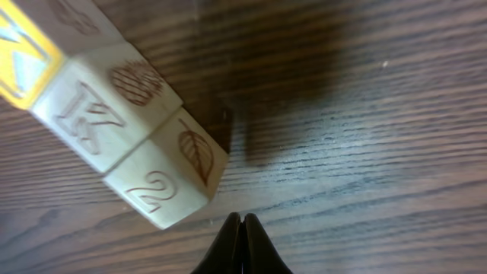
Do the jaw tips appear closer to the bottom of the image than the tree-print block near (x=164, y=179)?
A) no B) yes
B)
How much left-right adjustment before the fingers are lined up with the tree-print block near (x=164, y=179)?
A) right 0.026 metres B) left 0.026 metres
B)
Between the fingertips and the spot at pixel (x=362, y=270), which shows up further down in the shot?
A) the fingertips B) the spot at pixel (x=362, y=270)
B)
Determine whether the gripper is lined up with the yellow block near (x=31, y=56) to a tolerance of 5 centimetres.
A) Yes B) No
B)
